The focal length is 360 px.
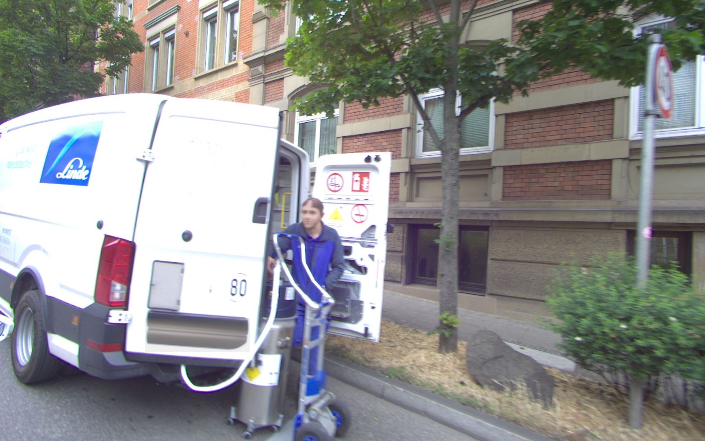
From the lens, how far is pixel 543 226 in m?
6.17

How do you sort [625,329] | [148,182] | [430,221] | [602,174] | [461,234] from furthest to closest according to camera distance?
[430,221]
[602,174]
[461,234]
[625,329]
[148,182]

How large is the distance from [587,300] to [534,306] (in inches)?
134

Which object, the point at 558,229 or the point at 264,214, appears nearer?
the point at 264,214

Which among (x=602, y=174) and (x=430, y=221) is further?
(x=430, y=221)

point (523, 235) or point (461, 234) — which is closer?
point (461, 234)

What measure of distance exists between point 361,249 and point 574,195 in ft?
14.5

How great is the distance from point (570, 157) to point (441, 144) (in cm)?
325

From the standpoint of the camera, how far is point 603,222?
5626 mm

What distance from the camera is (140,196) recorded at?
92.6 inches

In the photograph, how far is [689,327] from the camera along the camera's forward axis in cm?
258

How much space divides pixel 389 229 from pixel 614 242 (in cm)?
425

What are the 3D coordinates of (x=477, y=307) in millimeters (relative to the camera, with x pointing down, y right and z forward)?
(1366, 2277, 6674)

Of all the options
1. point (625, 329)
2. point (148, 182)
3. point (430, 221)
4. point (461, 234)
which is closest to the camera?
point (148, 182)

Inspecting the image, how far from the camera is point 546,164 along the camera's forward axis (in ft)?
20.4

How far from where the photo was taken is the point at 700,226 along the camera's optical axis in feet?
16.6

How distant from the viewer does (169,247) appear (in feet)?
7.78

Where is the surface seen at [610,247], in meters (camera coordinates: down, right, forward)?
(0.25, 3.95, 5.60)

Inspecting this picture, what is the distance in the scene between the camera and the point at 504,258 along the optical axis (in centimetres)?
649

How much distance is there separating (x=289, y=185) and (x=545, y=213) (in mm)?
4400

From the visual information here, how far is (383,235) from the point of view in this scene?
342 centimetres

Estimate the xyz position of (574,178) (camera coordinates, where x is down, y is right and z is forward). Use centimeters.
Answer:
(-84, 365, 601)

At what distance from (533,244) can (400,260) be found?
2.58 metres
